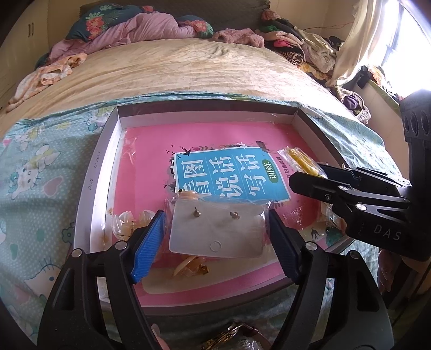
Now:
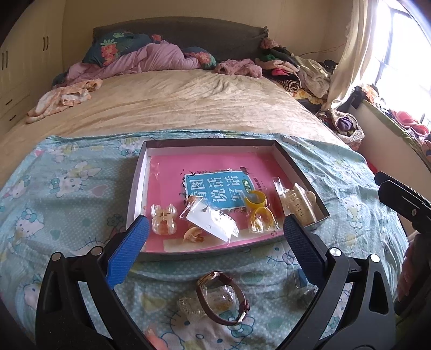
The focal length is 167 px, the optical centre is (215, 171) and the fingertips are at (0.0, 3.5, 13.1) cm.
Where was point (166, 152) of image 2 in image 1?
[148, 121]
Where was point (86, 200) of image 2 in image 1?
[38, 202]
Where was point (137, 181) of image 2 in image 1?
[99, 168]
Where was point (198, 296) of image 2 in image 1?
out of view
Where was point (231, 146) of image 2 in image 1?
[241, 111]
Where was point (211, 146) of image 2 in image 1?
[212, 112]
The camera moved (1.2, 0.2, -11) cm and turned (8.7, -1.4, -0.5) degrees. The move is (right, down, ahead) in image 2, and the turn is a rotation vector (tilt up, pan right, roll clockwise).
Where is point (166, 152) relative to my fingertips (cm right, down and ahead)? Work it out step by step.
In image 1: (148, 121)
Lens distortion: too large to triangulate
Depth ≈ 33.4 cm
Right of the camera ≈ -10.1 cm
Down from the camera ≈ -4.1 cm
From the fingertips = (right, down, depth) - fingertips = (-10.1, -4.1, 33.4) - (0.0, 3.5, 13.1) = (-10.1, -7.6, 20.3) cm
Would the fingertips close on that exact spot? no
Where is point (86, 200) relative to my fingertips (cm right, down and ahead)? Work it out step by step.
In image 1: (38, 202)
Lens distortion: too large to triangulate
Depth ≈ 21.5 cm
Right of the camera ≈ -21.6 cm
Down from the camera ≈ 4.8 cm
From the fingertips = (right, down, depth) - fingertips = (-21.6, 4.8, 21.5) - (0.0, 3.5, 13.1) = (-21.6, 1.3, 8.4) cm
Would the fingertips close on that exact spot? no
